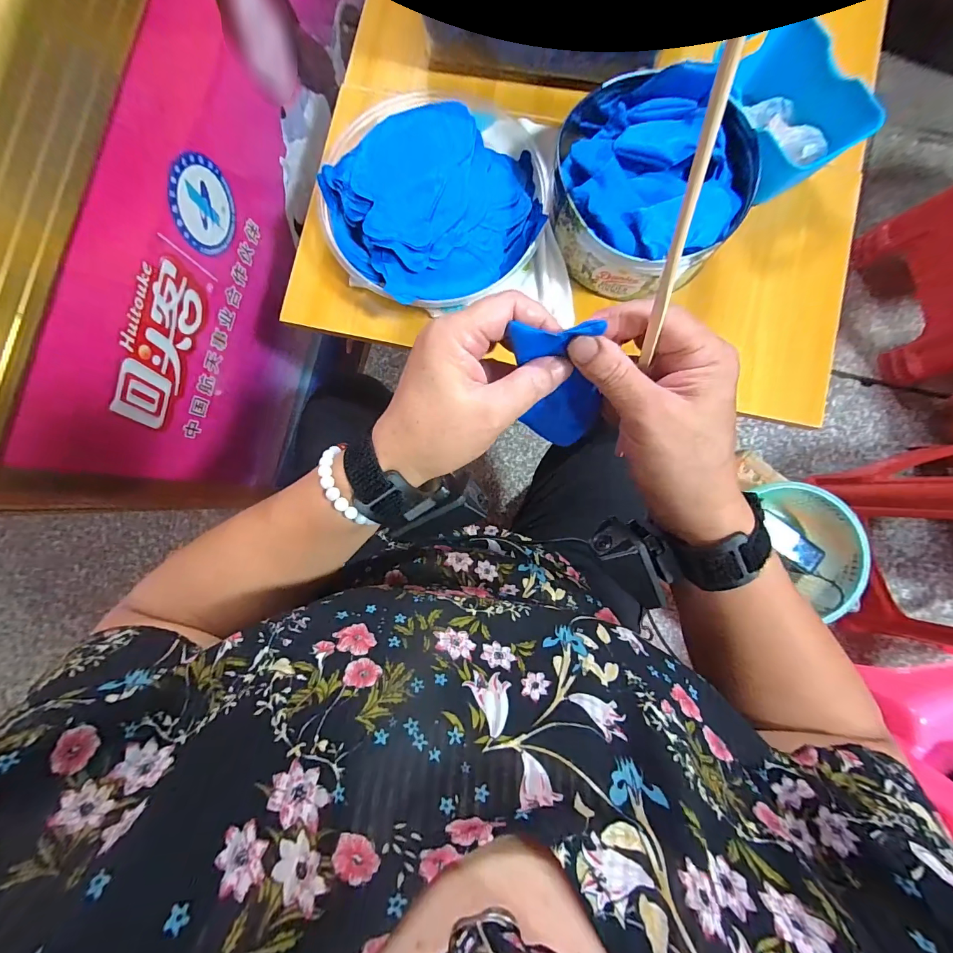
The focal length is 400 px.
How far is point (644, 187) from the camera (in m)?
0.350
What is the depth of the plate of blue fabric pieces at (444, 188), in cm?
42.2
